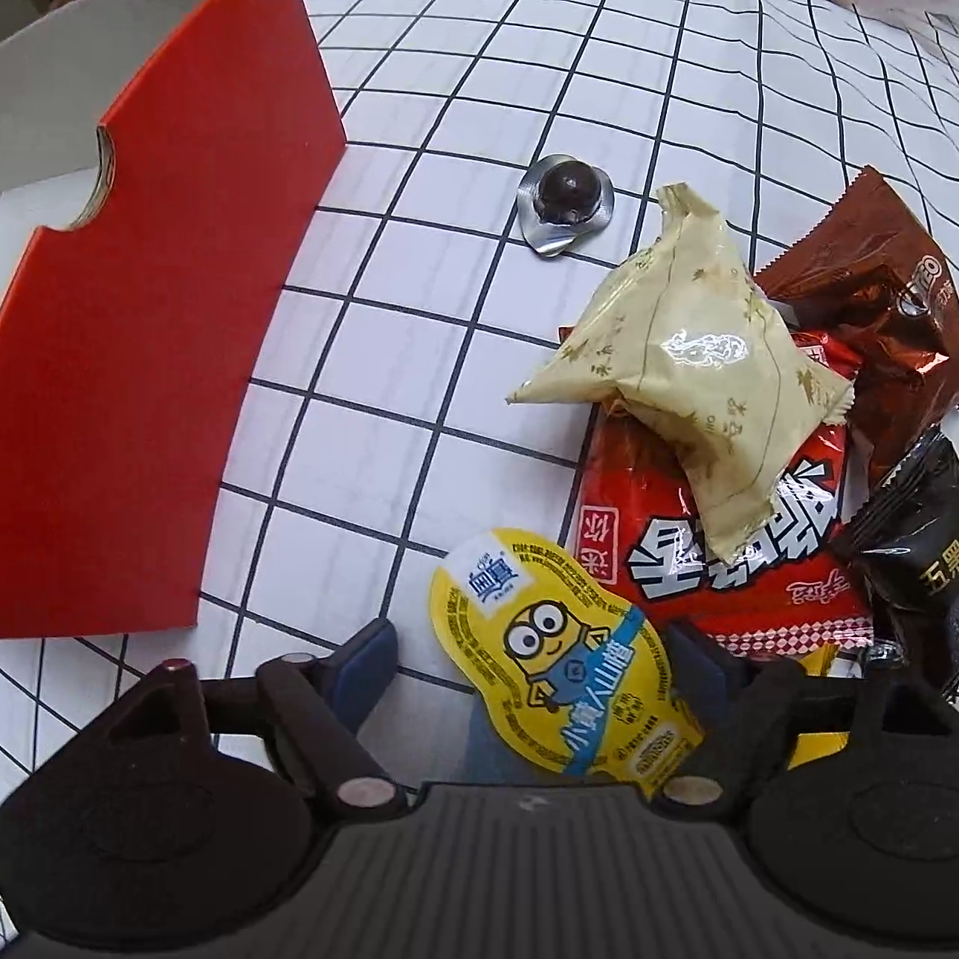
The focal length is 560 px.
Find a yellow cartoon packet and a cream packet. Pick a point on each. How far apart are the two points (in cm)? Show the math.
Yellow cartoon packet: pixel (567, 666), depth ≈ 13.6 cm
Cream packet: pixel (679, 340), depth ≈ 10.7 cm
Offset in the image plane ≈ 7.8 cm
Depth offset = 13.6 - 10.7 = 2.9 cm
Total distance = √(offset in the image plane² + depth offset²) = √(7.8² + 2.9²) = 8.3 cm
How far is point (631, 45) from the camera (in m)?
0.213
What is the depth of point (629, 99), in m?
0.204
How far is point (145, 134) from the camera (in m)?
0.087
